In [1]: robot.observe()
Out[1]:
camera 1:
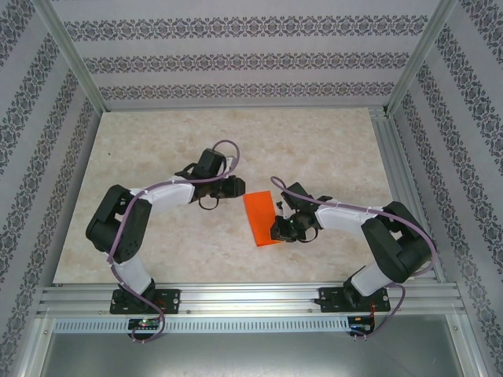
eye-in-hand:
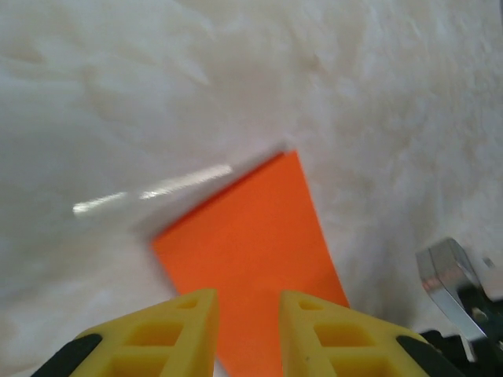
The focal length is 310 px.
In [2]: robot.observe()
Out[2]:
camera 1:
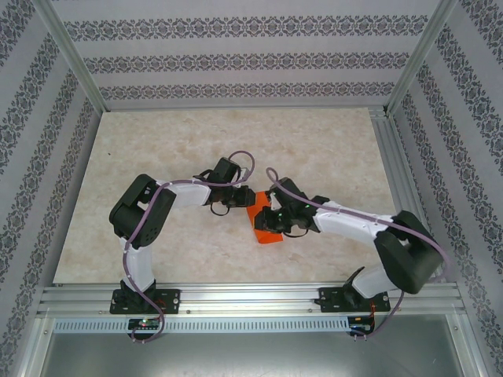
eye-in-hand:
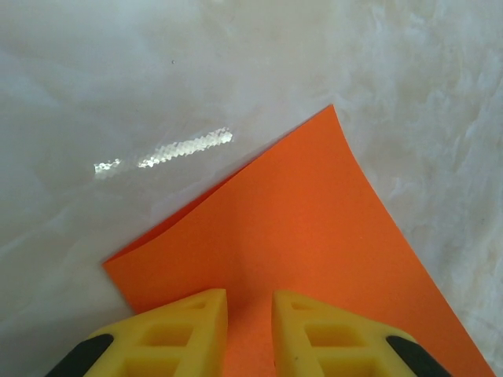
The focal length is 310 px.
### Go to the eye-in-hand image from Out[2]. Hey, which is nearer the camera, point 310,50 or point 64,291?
point 64,291

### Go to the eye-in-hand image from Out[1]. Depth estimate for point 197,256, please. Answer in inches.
5.8

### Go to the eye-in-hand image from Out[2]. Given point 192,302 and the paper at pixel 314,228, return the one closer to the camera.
point 192,302

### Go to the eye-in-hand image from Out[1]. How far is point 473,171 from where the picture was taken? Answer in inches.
13.4

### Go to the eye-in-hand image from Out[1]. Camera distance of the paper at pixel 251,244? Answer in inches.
6.5

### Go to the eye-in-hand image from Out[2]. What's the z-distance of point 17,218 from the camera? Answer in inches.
2.5

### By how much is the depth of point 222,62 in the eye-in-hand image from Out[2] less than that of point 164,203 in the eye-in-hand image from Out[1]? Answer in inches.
2.0

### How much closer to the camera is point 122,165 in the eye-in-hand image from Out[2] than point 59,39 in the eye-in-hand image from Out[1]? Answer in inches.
1.6

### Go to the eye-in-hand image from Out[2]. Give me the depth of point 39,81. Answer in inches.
2.5

